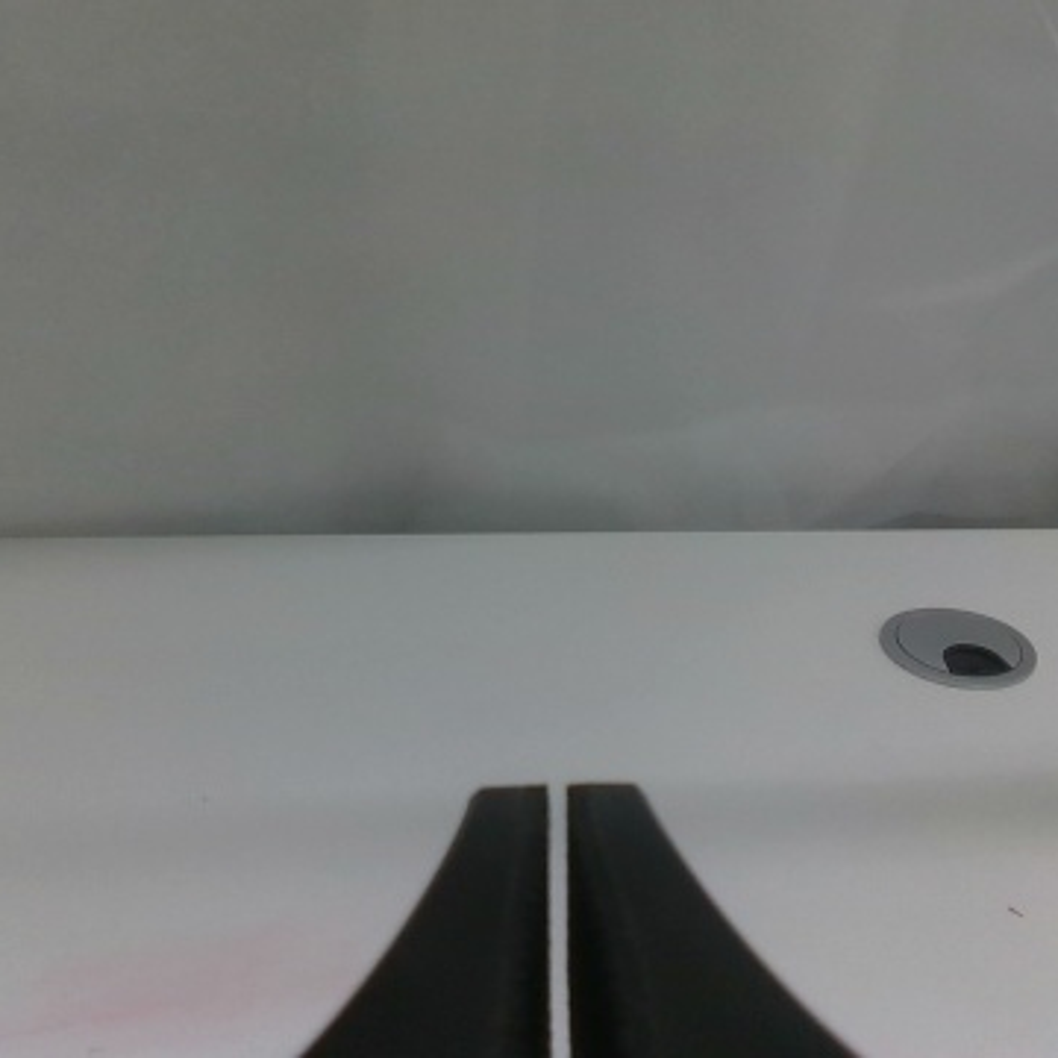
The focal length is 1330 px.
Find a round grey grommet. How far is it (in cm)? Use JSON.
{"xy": [956, 648], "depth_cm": 51.5}
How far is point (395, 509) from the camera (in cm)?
61.5
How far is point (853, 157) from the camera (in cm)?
56.9
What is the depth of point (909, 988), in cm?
35.8
